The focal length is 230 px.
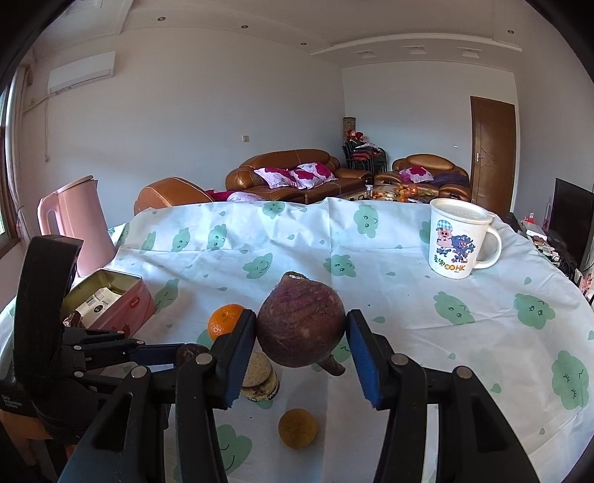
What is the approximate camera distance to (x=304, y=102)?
3.22 m

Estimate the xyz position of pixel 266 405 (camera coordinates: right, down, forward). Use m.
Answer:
(-0.026, 0.115, 0.148)

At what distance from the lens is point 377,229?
14.80 inches

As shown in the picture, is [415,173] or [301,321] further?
[415,173]

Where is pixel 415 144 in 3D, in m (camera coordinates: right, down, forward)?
(2.107, -2.031, 3.401)

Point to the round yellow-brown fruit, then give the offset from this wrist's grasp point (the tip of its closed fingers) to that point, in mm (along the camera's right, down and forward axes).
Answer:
(297,428), offset (-3, 73, -15)

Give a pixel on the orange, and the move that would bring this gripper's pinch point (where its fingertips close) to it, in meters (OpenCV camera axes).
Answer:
(224,319), offset (-0.069, 0.021, 0.064)

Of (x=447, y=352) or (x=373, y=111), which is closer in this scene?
(x=447, y=352)

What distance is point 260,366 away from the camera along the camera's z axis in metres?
0.15

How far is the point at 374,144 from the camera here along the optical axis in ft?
12.92

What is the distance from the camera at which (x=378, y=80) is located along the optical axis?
3272 millimetres

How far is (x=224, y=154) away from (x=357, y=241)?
2.71 meters

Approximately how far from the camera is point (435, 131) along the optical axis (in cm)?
305.8

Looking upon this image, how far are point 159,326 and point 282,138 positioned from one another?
136.08 inches

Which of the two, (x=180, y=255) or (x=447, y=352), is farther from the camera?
(x=180, y=255)

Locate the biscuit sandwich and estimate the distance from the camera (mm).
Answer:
[259, 376], 144 mm

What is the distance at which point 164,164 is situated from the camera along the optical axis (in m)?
2.03

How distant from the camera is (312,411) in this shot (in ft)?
0.46

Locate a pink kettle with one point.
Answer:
(75, 222)

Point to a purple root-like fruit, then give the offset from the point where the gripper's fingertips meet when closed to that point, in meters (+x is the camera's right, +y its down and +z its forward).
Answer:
(302,323), offset (0.000, -0.007, -0.031)

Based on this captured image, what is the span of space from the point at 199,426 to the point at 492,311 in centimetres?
30.2

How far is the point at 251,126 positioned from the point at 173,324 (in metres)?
3.12
